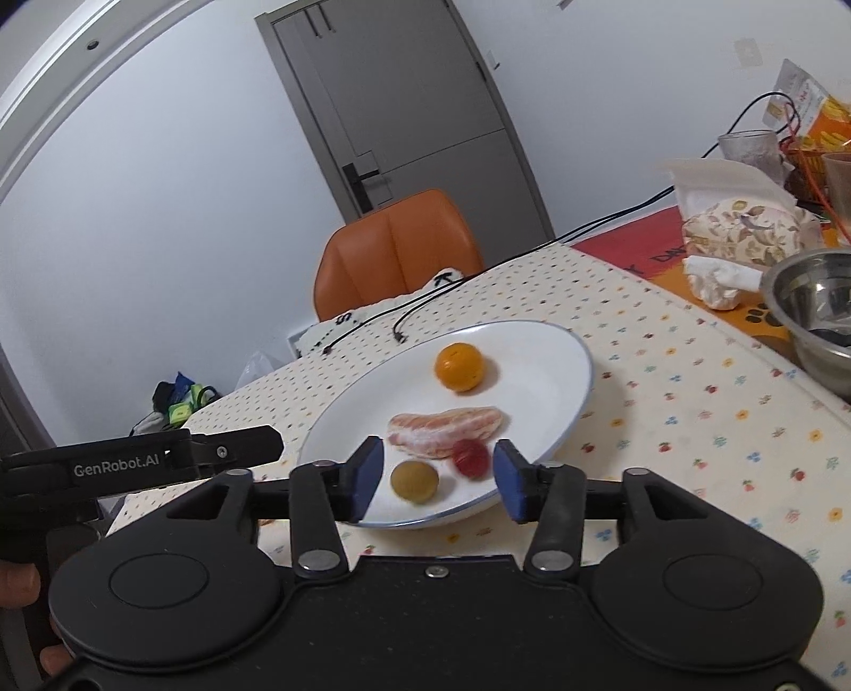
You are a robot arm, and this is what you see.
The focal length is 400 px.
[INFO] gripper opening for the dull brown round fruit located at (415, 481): 2.8 cm
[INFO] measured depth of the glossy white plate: 27.3 cm
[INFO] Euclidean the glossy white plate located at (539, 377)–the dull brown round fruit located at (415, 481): 11.4 cm
